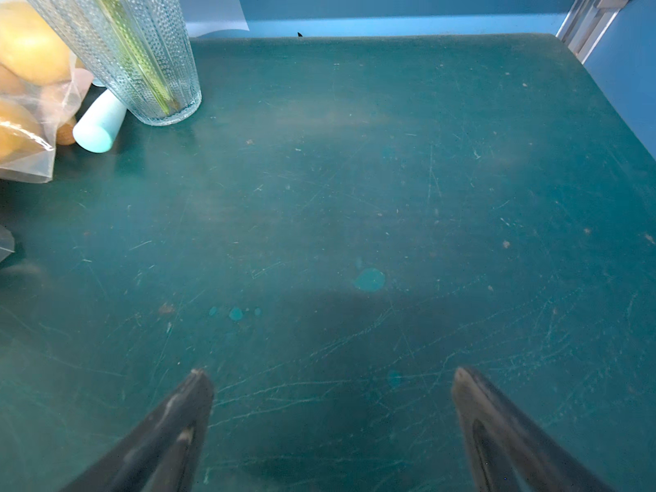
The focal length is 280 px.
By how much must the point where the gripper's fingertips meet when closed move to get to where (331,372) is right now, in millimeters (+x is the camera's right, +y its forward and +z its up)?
(2, 58, -18)

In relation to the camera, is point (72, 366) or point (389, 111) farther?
point (389, 111)

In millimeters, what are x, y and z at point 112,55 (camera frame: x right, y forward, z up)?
(-161, 198, 132)

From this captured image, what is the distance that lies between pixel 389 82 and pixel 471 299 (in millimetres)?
227

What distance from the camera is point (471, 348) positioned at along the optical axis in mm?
159

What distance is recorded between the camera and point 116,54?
19.8 cm

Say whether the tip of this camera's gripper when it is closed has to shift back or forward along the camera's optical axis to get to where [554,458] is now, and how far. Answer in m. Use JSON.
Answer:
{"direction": "back", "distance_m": 0.035}

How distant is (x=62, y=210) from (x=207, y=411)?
21.4cm

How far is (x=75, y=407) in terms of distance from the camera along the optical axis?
149 mm

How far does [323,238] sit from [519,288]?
129 millimetres

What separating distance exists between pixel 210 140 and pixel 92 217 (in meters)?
0.108

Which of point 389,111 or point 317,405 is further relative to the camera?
point 389,111

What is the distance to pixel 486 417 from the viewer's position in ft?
0.263

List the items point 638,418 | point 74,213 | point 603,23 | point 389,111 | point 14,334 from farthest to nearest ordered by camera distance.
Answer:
point 603,23
point 389,111
point 74,213
point 14,334
point 638,418

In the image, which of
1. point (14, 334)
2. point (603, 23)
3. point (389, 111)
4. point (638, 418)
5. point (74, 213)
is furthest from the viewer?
point (603, 23)

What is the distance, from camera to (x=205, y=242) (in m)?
0.196

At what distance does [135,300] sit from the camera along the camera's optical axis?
0.177 m

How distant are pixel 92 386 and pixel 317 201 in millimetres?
171

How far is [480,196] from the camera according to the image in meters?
0.212

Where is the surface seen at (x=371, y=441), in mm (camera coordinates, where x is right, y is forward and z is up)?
(21, 140, -90)

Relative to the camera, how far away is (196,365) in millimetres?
158

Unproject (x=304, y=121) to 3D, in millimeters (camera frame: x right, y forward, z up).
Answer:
(-22, 260, 112)

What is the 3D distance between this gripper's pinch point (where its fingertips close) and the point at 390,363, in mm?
70

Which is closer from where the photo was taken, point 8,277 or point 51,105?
point 8,277

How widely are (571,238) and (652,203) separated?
0.255ft

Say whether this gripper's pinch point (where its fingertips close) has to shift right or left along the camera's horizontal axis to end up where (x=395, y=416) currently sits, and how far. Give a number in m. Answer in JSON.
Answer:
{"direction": "right", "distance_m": 0.034}

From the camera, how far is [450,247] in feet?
0.627
